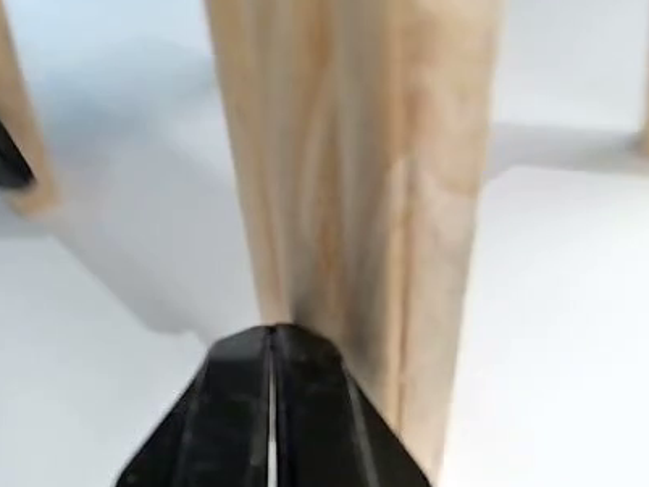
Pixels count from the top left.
distant one of the point at column 105, row 276, the point at column 355, row 281: point at column 105, row 276
farther from viewpoint the point at column 294, row 279 vs the point at column 404, row 163: point at column 294, row 279
direct distance the point at column 355, row 281–the point at column 333, row 216 (millimetres): 11
the point at column 404, row 163 → the point at column 397, row 194 length (millimetres): 4
straight-line distance the point at column 294, row 279 to the point at column 105, row 276 (millimetres): 109
the point at column 333, row 216 camera depth (millimetres): 82
distance from camera to the point at column 397, row 194 (millimetres): 74
the point at column 304, row 207 depth from viewpoint (millimetres): 86
